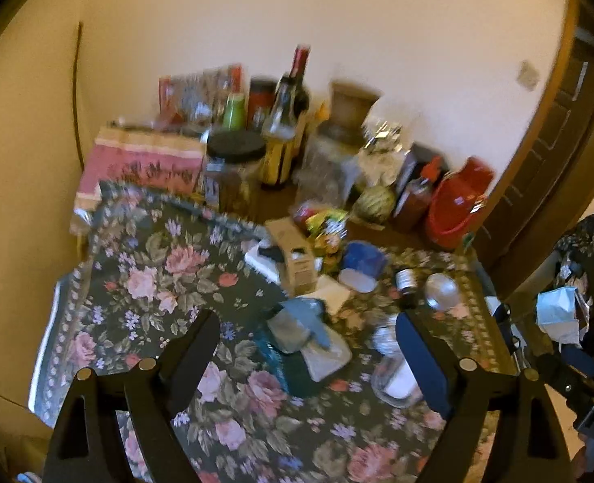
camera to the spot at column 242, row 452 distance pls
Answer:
0.192 m
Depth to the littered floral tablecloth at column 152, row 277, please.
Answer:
0.320 m
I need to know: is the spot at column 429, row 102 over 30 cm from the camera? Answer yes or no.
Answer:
yes
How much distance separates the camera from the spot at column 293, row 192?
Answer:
0.510 m
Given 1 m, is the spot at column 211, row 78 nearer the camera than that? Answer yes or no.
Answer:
yes
